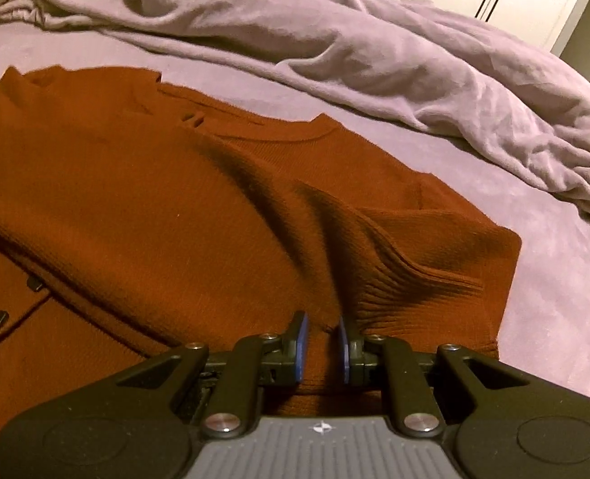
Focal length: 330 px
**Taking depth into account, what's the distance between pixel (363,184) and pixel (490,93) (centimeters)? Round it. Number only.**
30

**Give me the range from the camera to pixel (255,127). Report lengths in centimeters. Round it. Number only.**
26

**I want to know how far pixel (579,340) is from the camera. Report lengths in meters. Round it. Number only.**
0.19

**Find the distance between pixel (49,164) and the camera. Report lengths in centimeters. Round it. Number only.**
16

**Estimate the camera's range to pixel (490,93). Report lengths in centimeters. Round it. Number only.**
37

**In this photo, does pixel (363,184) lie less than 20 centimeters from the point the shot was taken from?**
No.

